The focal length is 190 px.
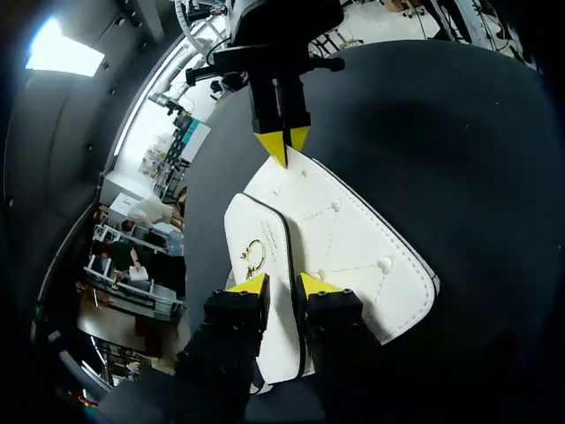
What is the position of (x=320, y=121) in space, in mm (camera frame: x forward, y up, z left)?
(251, 131, -57)

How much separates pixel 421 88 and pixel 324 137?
0.489 feet

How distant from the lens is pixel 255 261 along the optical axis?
0.501ft

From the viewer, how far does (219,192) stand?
1.504 ft

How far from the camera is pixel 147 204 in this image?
3117 mm

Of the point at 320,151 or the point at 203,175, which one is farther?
the point at 203,175

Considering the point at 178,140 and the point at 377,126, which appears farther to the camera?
the point at 178,140

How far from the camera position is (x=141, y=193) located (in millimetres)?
4285

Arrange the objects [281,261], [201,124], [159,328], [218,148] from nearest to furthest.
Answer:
1. [281,261]
2. [218,148]
3. [201,124]
4. [159,328]

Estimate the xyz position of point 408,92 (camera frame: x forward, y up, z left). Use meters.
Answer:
(0.149, 0.138, -0.148)

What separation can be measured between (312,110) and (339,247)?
250 millimetres

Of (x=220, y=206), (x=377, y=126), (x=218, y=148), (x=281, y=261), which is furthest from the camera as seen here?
(x=218, y=148)

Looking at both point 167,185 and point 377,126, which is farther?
point 167,185

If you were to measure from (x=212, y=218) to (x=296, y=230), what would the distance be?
1.082 ft

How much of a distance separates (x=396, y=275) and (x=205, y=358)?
0.306 ft

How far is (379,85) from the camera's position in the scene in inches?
7.36

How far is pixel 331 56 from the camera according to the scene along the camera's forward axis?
1.047 ft

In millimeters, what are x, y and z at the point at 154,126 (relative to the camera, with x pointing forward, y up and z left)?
(4099, 2429, 3737)

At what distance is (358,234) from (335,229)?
0.018 metres

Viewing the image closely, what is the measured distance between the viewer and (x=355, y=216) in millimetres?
112

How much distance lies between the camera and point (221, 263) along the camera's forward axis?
311 millimetres

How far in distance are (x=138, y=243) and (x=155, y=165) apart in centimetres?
254.1

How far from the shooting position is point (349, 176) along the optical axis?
180 millimetres
